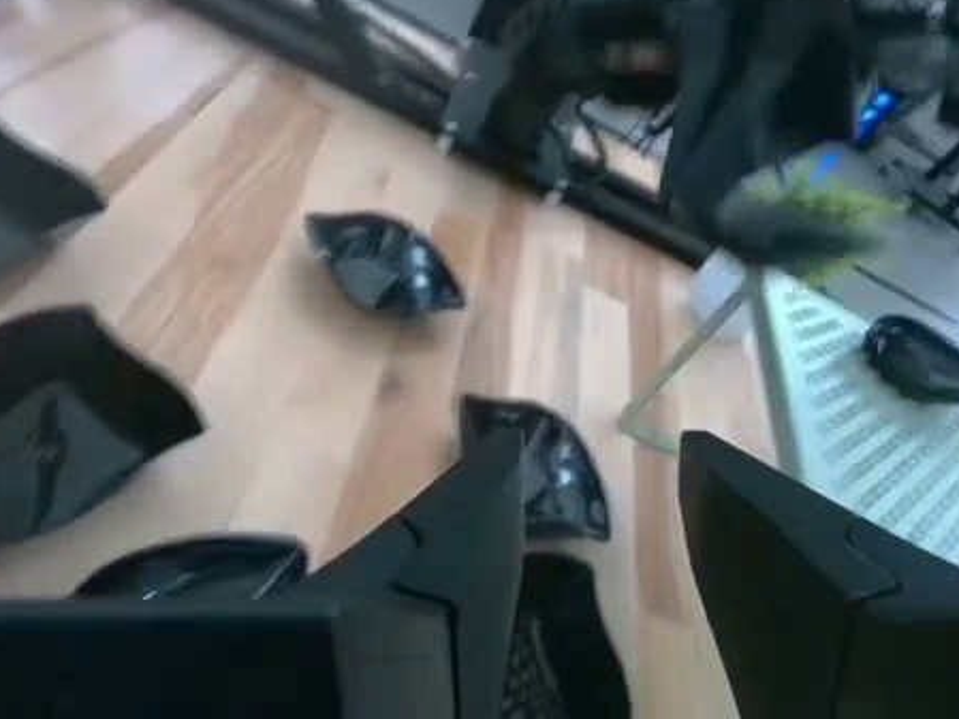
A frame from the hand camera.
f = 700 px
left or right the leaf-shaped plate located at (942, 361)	right
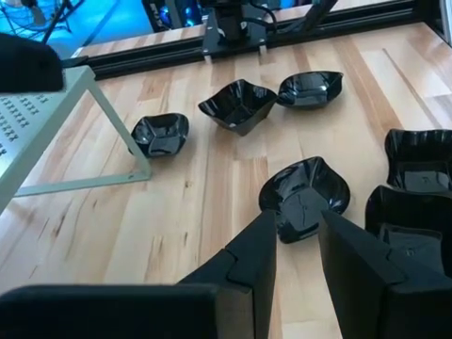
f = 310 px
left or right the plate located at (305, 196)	right
